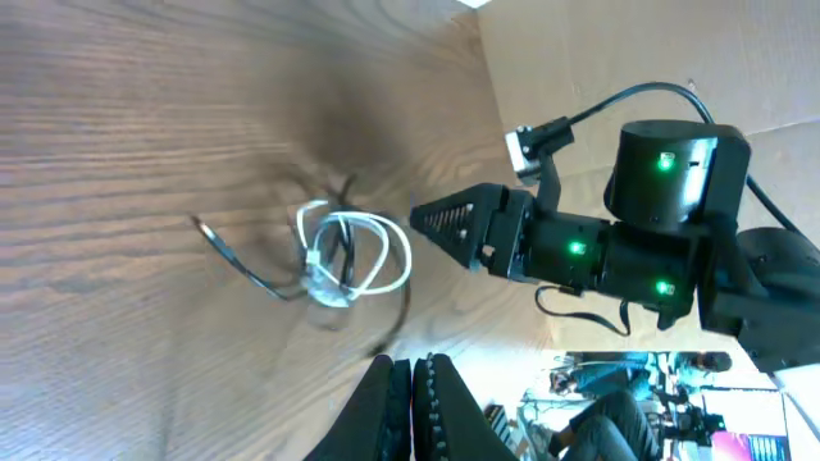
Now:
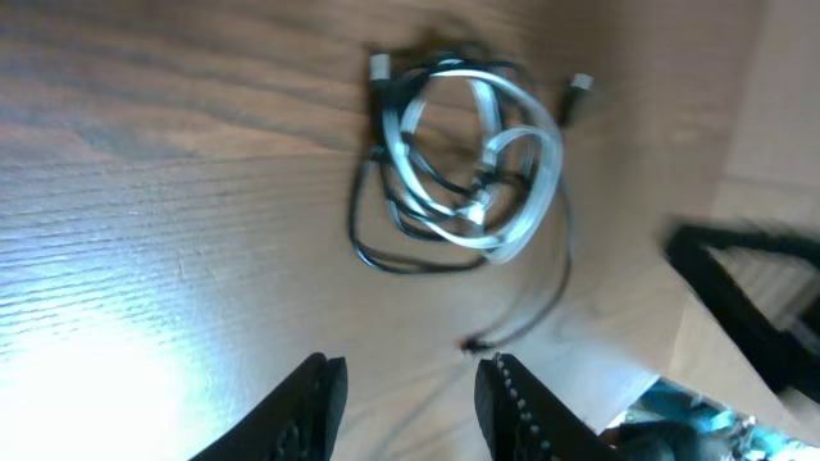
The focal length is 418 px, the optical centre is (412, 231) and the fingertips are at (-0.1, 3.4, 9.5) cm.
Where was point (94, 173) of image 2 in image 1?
[63, 307]
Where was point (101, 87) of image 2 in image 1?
[58, 257]
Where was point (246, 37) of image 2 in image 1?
[135, 207]
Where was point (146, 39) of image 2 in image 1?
[78, 225]
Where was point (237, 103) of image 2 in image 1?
[139, 243]
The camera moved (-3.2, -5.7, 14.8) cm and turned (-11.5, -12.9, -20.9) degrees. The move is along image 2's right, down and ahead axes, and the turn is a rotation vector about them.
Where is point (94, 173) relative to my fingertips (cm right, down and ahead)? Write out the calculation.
Same point in image 1: (63, 307)
Lens distortion: small
With the camera's turn undone = (63, 307) rotated by (11.5, 12.9, 20.9) degrees = (206, 122)
Shift in x = 206 - 94 = 112 px
Pixels from centre = 206 - 412 = -206 px
Depth = (focal length * move right - pixels from centre * move ahead) / shift = (418 * (-3.2) - (-206) * 14.8) / 112 = (-1337.6 - (-3048.8)) / 112 = 1711.2 / 112 = 15.3 cm
Right of the camera: about -11.8 cm
Down from the camera: about -2.1 cm
Offset = (right, down, depth) - fingertips = (-11.8, -2.1, 15.3) - (-0.1, 3.4, 9.5) = (-11.7, -5.5, 5.8) cm
Between the fingers? no
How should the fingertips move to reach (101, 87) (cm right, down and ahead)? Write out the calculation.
Same point in image 1: (58, 257)
Lens distortion: small
With the camera's turn undone = (58, 257) rotated by (11.5, 12.9, 20.9) degrees = (212, 78)
Shift in x = 212 - 101 = 111 px
Pixels from centre = 212 - 412 = -200 px
Depth = (focal length * move right - pixels from centre * move ahead) / shift = (418 * (-3.2) - (-200) * 14.8) / 111 = (-1337.6 - (-2960)) / 111 = 1622.4 / 111 = 14.6 cm
Right of the camera: about -11.0 cm
Down from the camera: about -5.1 cm
Offset = (right, down, depth) - fingertips = (-11.0, -5.1, 14.6) - (-0.1, 3.4, 9.5) = (-10.9, -8.5, 5.1) cm
Between the fingers? no
